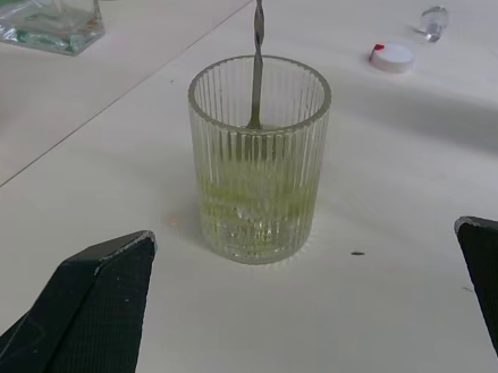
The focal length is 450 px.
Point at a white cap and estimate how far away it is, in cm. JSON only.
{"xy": [390, 57], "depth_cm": 40.3}
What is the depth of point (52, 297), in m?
0.068
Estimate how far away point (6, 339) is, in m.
0.062
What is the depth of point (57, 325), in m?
0.063
